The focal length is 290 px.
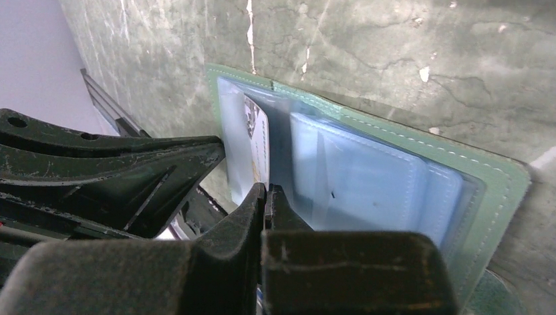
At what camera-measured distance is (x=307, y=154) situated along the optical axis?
0.133 metres

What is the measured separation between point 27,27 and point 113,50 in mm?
264

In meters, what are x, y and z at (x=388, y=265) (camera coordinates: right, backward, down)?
(0.012, -0.032, 0.012)

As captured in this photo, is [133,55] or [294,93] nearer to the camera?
[294,93]

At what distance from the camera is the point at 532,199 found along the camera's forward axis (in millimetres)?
76

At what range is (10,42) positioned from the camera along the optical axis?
0.459 meters

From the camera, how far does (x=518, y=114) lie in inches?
2.82

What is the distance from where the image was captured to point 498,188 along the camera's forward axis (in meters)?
0.081

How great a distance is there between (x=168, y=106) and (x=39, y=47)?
1.303 feet

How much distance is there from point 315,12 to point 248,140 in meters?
0.080

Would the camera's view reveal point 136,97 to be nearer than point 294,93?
No

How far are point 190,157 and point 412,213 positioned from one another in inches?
5.31

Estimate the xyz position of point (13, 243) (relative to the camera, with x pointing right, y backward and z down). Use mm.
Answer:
(-128, -140, 42)

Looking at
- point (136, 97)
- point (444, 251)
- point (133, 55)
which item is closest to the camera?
point (444, 251)

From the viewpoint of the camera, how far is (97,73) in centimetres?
45.3

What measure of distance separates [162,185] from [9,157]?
7.6cm

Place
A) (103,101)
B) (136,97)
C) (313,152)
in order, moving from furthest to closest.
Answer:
(103,101), (136,97), (313,152)

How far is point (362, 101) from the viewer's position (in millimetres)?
105

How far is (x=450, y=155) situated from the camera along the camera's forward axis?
87 mm

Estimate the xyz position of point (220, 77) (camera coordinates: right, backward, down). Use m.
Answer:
(-0.035, -0.173, -0.048)

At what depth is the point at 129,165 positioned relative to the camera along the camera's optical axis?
0.165 metres
